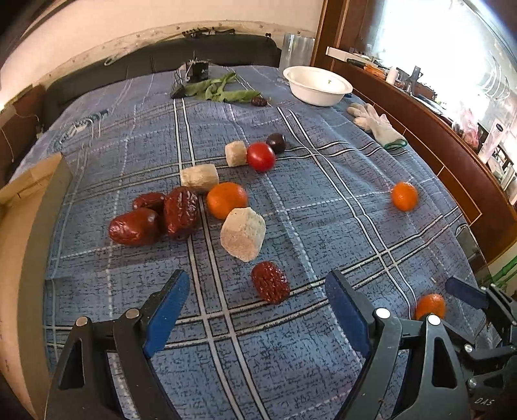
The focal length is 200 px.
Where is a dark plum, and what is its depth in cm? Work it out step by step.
Pixel: (276, 142)
Edge pixels: (270, 134), (284, 151)
Apparent size = √((284 − 270)² + (151 − 134)²) = 22 px
Physical size ≈ 2.6 cm
Distance = focal length × physical size ÷ apparent size = 200 × 2.6 ÷ 22 = 23.6 cm
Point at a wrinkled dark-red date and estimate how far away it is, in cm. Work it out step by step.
Pixel: (270, 287)
Edge pixels: (257, 291), (284, 273)
Apparent size = √((284 − 257)² + (291 − 273)²) = 32 px
Physical size ≈ 2.1 cm
Distance = focal length × physical size ÷ apparent size = 200 × 2.1 ÷ 32 = 13.1 cm
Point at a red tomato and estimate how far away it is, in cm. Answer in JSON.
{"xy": [260, 156], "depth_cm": 18.7}
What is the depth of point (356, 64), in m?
0.642
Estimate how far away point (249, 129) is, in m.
0.251
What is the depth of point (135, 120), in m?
0.249
